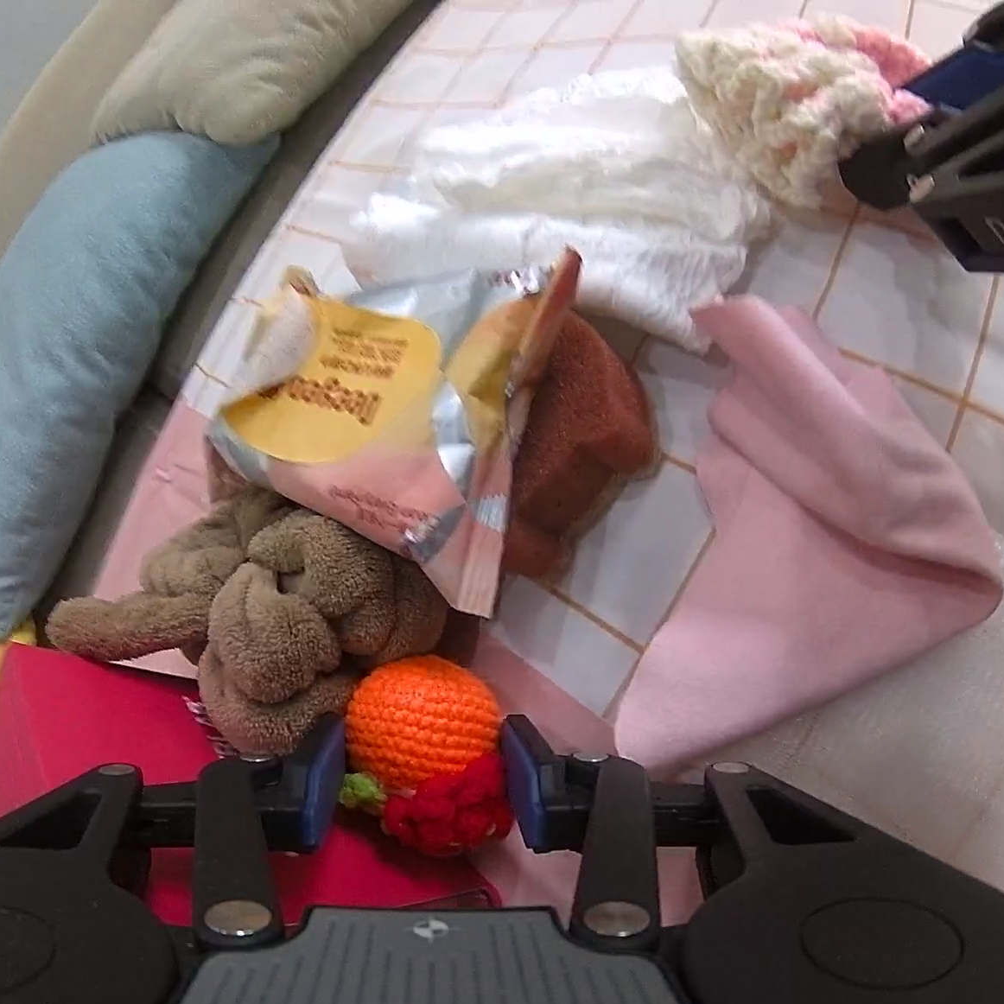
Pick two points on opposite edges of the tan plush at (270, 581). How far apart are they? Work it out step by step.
Real size ≈ 5.7 cm
Edges: (204, 701), (310, 512)
Size in pixels = √((310 - 204)² + (701 - 512)²) = 217 px
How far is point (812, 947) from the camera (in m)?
0.05
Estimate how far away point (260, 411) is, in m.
0.17
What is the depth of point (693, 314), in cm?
13.2
